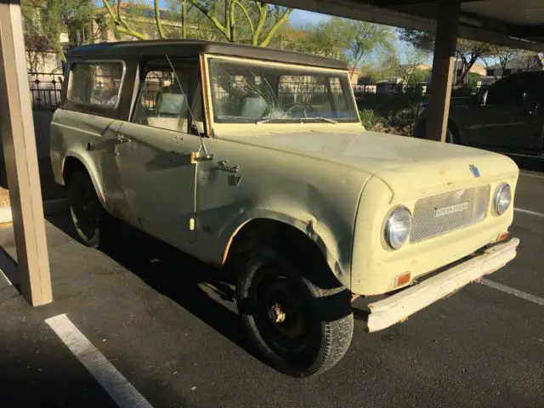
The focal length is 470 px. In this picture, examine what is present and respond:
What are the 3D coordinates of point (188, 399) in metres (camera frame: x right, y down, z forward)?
(-0.47, 1.11, 2.67)

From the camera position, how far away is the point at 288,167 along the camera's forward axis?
2.67 meters

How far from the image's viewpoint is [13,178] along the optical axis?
3.44 m

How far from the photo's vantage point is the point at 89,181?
460cm

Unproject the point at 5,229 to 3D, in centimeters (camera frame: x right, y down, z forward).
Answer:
(-309, 29, 548)

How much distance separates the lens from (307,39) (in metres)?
37.8

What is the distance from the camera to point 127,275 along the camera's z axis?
14.1 ft

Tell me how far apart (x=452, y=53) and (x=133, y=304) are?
7.48m

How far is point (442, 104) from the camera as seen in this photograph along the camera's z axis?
29.0 feet

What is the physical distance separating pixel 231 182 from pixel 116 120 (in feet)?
5.33

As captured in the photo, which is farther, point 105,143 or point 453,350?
point 105,143

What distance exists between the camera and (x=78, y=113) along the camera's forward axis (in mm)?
4613

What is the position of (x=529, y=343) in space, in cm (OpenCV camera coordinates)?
(182, 98, 333)

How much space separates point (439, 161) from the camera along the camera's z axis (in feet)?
9.08

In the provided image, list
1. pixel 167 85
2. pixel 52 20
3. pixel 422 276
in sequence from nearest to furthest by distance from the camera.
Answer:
pixel 422 276 → pixel 167 85 → pixel 52 20

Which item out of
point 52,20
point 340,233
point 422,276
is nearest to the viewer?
point 340,233

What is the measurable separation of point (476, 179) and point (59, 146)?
158 inches

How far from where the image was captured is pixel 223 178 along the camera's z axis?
3010mm

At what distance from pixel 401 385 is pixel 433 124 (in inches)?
278

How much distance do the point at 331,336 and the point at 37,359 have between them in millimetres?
1881

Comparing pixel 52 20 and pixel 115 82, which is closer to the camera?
pixel 115 82

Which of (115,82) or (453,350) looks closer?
(453,350)

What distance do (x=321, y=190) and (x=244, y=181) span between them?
592mm
